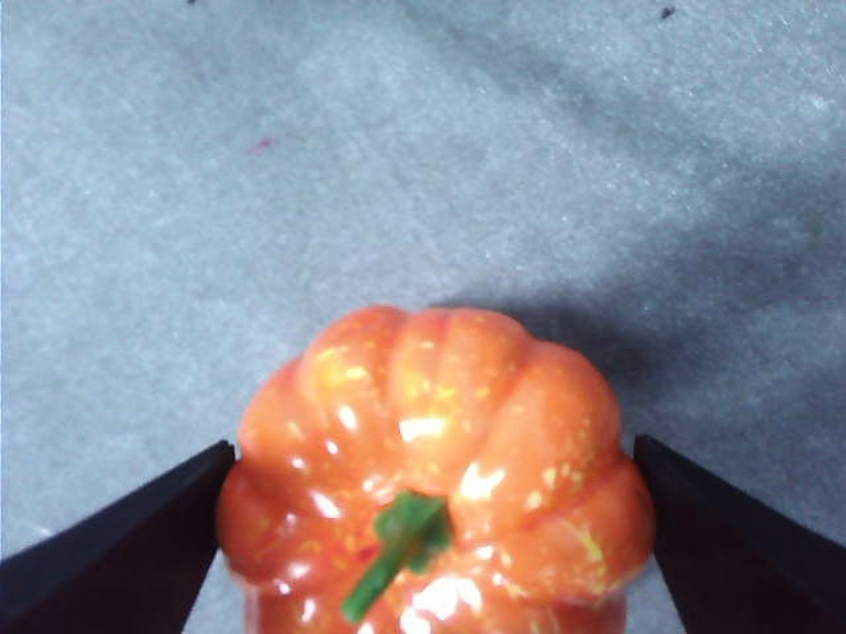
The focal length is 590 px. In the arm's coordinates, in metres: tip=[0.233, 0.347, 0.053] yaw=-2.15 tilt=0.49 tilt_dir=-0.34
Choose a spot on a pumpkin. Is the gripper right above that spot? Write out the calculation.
Pumpkin: at (430, 477)
Going straight down, the gripper lands at: (438, 458)
Error right in the picture ~ 0.002 m
Error up in the picture ~ 0.001 m
Picture right, in the arm's axes = (cos(yaw), sin(yaw)) = (cos(-2.15), sin(-2.15)) = (-0.547, -0.837)
Picture up, in the arm's axes = (-sin(yaw), cos(yaw)) = (0.837, -0.547)
Move = error right * picture right + error up * picture up = 0.002 * (-0.547, -0.837) + 0.001 * (0.837, -0.547) = (0.000, -0.002) m
Target = tip + move = (0.233, 0.347) + (0.000, -0.002) = (0.233, 0.345) m
Distance to move = sqrt(0.000**2 + (-0.002)**2) = 0.002 m
Lined up (within 0.02 m)? 0.002 < 0.02, so yes
